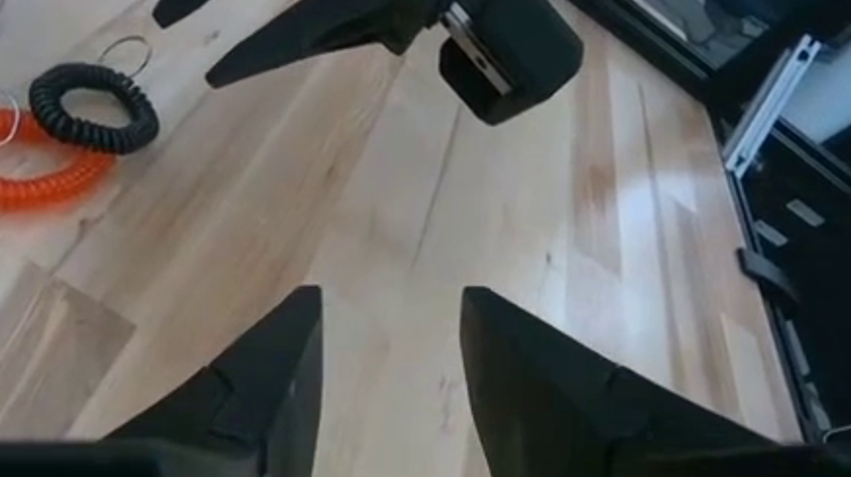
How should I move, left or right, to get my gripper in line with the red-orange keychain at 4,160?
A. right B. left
B
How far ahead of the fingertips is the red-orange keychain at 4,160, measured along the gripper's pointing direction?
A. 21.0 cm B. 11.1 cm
B
